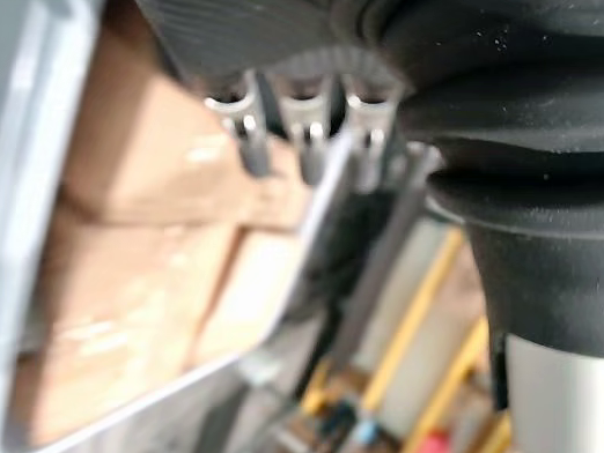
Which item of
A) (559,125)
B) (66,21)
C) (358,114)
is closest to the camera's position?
(559,125)

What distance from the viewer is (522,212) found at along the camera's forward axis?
0.193 feet

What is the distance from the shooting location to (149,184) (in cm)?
30.3

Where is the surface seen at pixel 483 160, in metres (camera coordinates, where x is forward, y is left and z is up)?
(0.065, -0.034, 0.013)

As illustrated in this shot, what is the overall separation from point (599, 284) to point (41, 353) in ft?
1.293

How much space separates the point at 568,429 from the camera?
7.0 cm

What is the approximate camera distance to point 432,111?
0.063m

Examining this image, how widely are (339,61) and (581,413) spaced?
9.7 cm

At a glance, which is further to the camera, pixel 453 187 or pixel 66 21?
pixel 66 21

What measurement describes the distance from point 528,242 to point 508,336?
0.087ft

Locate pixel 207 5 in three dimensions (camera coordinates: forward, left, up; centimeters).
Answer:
(8.0, 2.0, 4.7)

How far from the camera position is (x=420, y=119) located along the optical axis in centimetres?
6.7

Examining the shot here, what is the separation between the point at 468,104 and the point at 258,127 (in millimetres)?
107

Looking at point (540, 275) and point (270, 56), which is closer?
point (540, 275)

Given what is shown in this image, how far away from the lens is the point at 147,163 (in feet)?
0.955

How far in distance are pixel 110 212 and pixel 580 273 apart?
0.309 metres

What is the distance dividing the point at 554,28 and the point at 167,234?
1.134 feet

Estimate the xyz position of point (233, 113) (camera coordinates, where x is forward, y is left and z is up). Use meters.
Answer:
(0.135, 0.025, 0.041)

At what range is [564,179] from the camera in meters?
0.058

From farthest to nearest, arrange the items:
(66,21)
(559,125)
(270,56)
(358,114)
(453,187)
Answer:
(66,21), (358,114), (270,56), (453,187), (559,125)

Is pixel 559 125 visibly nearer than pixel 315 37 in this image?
Yes

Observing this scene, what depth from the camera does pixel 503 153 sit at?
6.1cm

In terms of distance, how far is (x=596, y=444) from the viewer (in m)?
0.067
